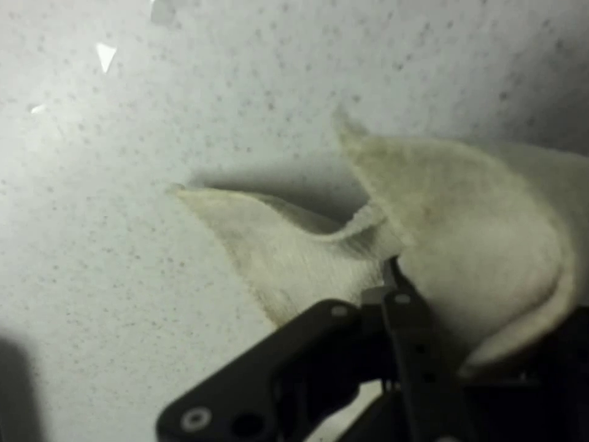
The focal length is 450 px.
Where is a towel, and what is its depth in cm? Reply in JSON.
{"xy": [486, 210], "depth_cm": 13.3}
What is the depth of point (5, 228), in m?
0.202
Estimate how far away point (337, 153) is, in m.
0.156
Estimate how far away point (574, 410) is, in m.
0.076
